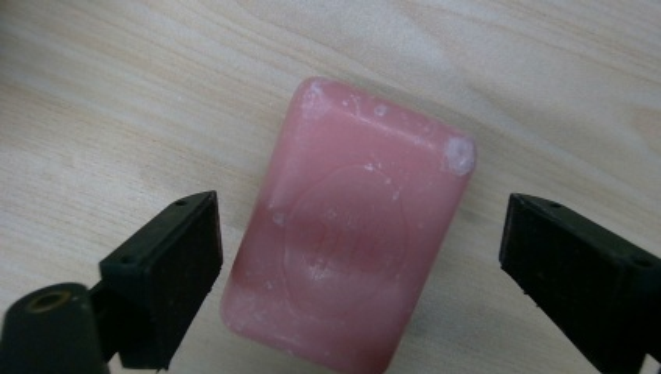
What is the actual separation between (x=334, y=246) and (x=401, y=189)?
0.075ft

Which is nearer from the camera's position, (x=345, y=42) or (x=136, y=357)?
(x=136, y=357)

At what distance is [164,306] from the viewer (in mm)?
65

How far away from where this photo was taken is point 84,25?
113mm

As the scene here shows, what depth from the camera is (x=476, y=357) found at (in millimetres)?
123

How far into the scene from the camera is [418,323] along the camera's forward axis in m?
0.12

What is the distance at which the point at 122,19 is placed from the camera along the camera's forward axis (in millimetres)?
113

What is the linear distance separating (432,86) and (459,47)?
15 mm

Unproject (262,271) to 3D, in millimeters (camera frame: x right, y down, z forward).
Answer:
(-18, 23, 89)

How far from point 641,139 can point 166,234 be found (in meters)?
0.15

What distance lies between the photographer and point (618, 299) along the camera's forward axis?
60mm

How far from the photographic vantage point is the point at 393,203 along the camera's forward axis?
0.09 m

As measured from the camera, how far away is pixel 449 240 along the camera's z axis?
0.12 meters

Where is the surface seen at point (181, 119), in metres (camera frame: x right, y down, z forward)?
(-0.051, -0.023, 0.116)

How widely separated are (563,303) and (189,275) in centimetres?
8.3

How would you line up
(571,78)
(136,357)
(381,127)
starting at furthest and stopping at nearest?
(571,78) → (381,127) → (136,357)

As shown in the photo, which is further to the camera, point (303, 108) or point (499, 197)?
point (499, 197)

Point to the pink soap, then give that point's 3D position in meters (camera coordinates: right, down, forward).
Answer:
(348,226), at (0.005, 0.010, 0.088)
